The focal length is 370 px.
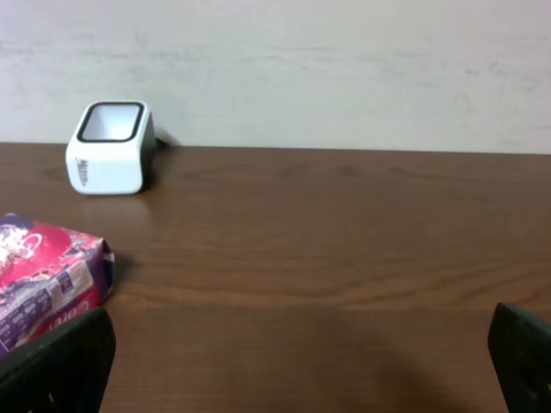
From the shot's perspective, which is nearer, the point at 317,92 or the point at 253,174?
the point at 253,174

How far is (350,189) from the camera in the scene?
50.0 cm

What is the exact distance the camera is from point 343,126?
60.4 cm

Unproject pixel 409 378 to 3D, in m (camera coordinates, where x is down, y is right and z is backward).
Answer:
(0.124, 0.096, -0.262)

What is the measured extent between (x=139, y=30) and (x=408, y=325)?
51.8 cm

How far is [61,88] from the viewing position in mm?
583

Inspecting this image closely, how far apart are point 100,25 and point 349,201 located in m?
0.43

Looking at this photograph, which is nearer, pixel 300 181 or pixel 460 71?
pixel 300 181

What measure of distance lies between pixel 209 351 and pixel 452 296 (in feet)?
0.71

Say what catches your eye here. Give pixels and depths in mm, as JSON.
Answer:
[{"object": "purple packet", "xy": [13, 288], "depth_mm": 263}]

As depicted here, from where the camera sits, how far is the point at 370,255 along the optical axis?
0.38 m

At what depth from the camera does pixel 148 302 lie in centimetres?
32.8

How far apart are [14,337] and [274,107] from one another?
451 millimetres

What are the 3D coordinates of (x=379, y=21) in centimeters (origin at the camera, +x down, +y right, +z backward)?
(-26.6, 14.9, -52.3)

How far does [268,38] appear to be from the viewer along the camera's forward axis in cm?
53.8

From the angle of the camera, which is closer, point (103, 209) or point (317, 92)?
point (103, 209)

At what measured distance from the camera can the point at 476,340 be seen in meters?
0.29

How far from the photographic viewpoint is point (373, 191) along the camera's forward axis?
0.50 meters
